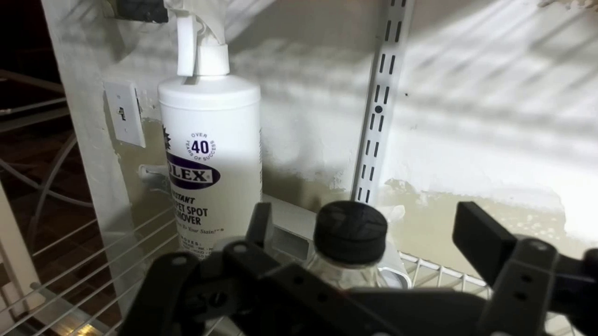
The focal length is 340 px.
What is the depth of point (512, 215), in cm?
38.0
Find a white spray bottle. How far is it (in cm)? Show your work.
Location: (215, 139)
Endpoints: (163, 129), (259, 127)
Size in pixels = sqrt((259 - 163)**2 + (129 - 127)**2) = 96 px
Actual size ~ 7.4 cm
Depth = focal length * actual size / size in pixels = 340 * 7.4 / 96 = 26.2 cm
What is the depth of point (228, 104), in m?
0.252
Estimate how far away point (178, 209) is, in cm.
29.3
